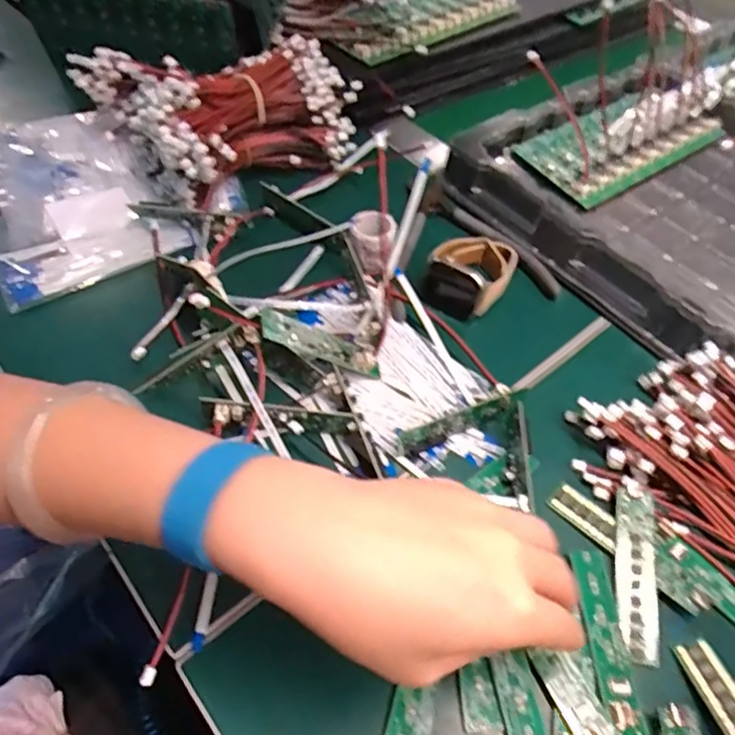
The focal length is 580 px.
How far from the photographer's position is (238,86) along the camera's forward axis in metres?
0.411

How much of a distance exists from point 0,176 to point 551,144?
42.7 centimetres

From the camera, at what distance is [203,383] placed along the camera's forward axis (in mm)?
357

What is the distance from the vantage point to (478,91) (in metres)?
0.528

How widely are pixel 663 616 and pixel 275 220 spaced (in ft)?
1.138

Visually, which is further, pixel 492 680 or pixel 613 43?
pixel 613 43

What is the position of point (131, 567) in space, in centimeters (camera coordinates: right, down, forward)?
(-11.4, 9.6, 28.0)

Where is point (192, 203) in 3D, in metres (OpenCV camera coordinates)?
(-0.127, -0.119, 0.421)

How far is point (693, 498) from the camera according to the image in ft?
1.010

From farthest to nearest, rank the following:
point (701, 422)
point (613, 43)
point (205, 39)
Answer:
point (613, 43), point (205, 39), point (701, 422)

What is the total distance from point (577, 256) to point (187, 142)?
276 mm

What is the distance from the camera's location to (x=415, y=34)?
50.4cm

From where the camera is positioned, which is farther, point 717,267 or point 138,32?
point 138,32

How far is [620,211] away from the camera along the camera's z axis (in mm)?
458

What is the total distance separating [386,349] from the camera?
36.6 centimetres

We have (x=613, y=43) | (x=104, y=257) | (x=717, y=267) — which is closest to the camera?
(x=104, y=257)

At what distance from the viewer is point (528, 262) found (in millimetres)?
404

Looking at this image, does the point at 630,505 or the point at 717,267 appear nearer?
the point at 630,505

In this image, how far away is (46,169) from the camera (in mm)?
407

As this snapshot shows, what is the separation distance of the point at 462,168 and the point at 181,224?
0.219 m

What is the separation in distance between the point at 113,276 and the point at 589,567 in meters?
0.336

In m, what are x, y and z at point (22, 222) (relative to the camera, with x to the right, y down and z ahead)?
(-0.235, -0.099, 0.396)
